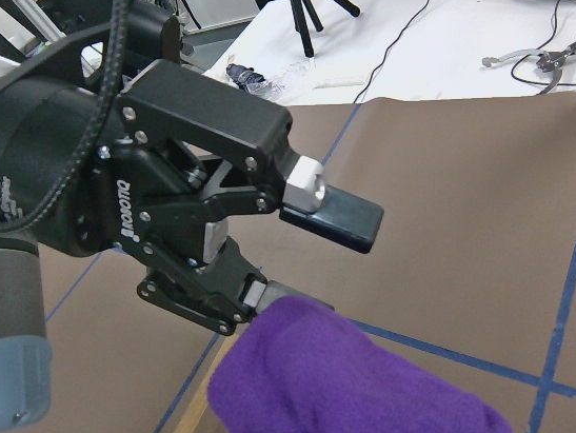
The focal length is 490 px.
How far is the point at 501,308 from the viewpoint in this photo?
511 mm

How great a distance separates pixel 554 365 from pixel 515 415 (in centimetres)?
6.0

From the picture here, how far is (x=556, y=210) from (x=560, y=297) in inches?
4.46

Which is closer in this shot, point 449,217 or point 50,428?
point 449,217

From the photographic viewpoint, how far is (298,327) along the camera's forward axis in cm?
22.8

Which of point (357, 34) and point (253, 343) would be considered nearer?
point (253, 343)

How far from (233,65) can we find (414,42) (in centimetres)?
55.8

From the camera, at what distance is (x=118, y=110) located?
0.207 m

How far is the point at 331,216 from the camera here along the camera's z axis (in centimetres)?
22.3

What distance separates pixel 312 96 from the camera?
3.838 ft

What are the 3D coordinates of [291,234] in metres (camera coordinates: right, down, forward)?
(0.005, 0.027, 0.740)

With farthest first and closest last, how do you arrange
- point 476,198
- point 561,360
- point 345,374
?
point 476,198, point 561,360, point 345,374

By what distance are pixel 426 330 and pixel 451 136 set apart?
1.013 feet

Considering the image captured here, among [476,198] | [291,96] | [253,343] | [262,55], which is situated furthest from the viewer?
[262,55]

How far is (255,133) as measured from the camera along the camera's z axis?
19.9 cm

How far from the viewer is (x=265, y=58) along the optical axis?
142.6cm

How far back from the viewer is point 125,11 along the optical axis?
0.203 meters

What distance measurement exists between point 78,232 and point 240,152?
92mm

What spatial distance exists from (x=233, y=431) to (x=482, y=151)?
22.13 inches

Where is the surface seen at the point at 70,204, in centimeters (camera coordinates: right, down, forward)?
(-9.9, -0.5, 22.1)

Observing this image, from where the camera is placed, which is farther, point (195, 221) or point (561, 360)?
point (561, 360)

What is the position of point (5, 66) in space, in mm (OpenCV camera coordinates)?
(-135, -72, 233)

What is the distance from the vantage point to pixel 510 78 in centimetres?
88.1
